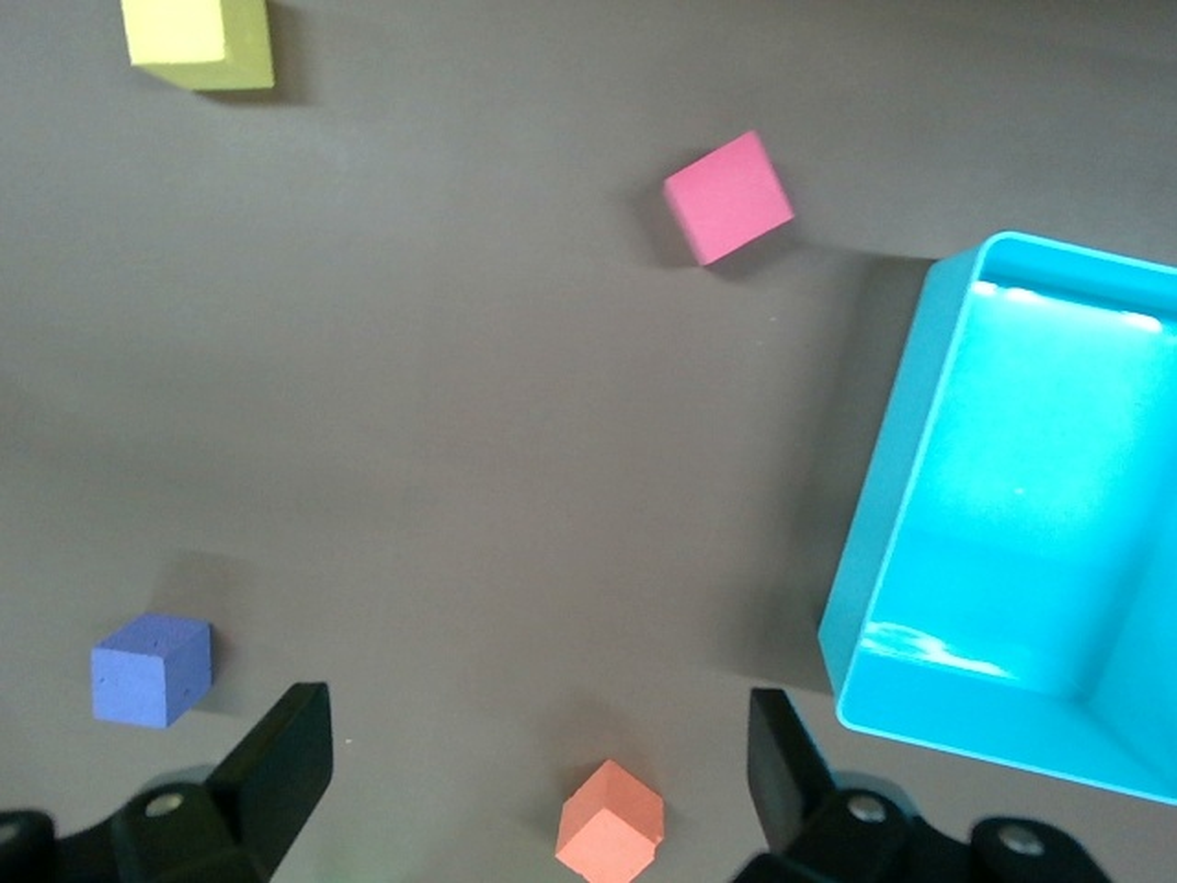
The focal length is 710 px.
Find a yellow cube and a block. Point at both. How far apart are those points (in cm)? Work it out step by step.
Yellow cube: pixel (197, 45), depth ≈ 44.3 cm
Block: pixel (729, 197), depth ≈ 43.5 cm
Offset across the image ≈ 34.7 cm
Depth offset = 44.3 - 43.5 = 0.8 cm
Distance = √(offset across the image² + depth offset²) = √(34.7² + 0.8²) = 34.7 cm
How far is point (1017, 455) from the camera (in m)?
0.511
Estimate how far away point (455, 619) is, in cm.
57.5
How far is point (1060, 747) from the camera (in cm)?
47.9
